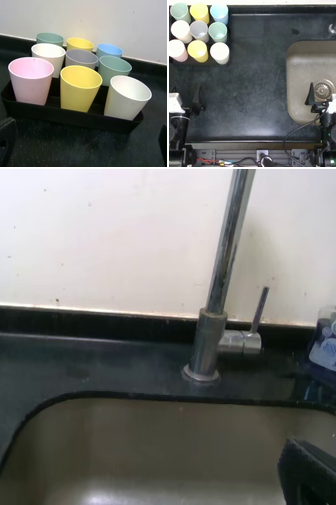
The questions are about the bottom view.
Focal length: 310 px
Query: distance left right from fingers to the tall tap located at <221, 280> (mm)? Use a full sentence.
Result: The lateral move that lines the hand up with the tall tap located at <221, 280> is 89 mm right.
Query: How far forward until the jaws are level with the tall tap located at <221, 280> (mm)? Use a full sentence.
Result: The tall tap located at <221, 280> lies ahead of the gripper tips, along the gripper axis, by 288 mm.
